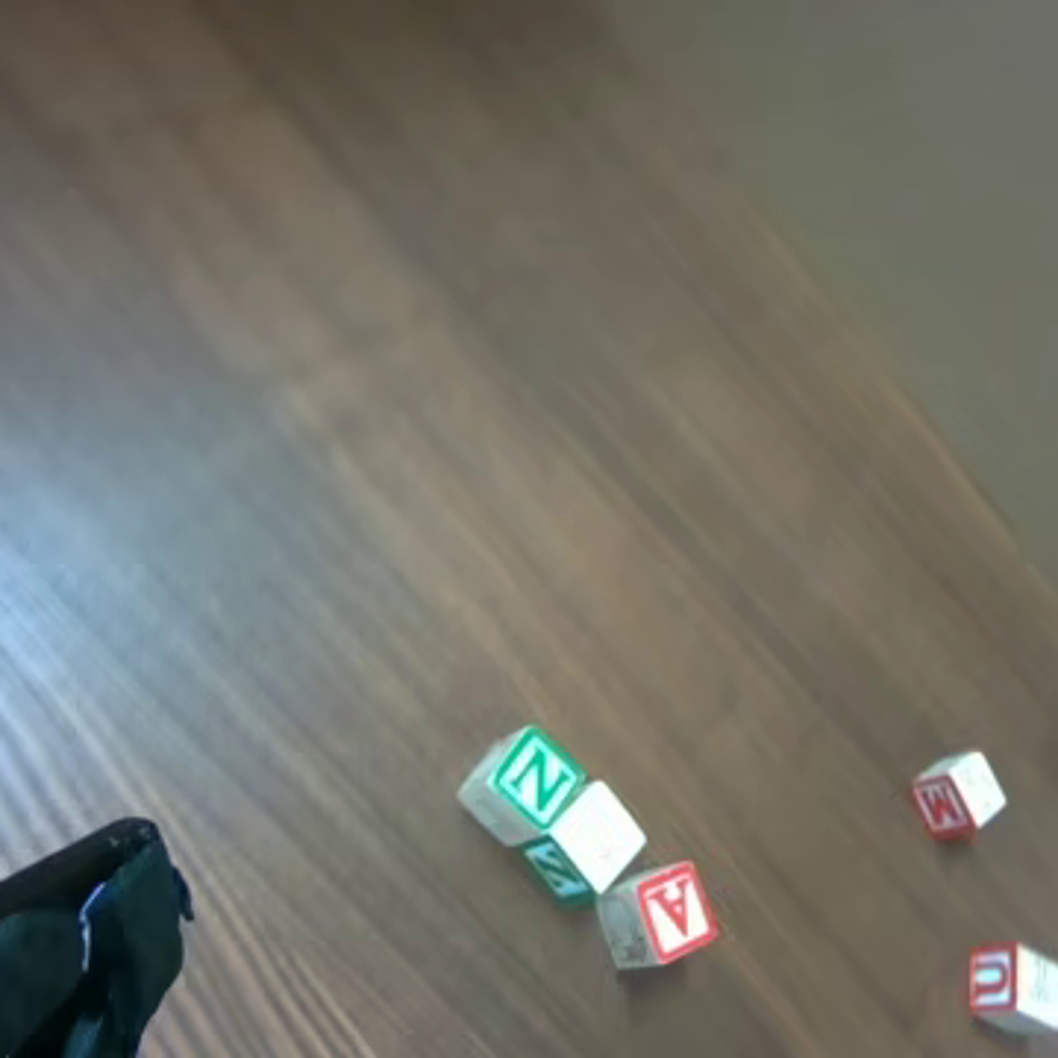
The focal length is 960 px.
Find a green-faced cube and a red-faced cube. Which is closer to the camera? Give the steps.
Green-faced cube: at (527, 780), depth ≈ 34.4 cm
Red-faced cube: at (956, 792), depth ≈ 46.9 cm
Compare the depths: 34.4 < 46.9
Answer: green-faced cube
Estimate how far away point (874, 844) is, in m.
0.46
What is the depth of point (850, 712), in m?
0.49
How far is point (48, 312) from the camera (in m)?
0.35
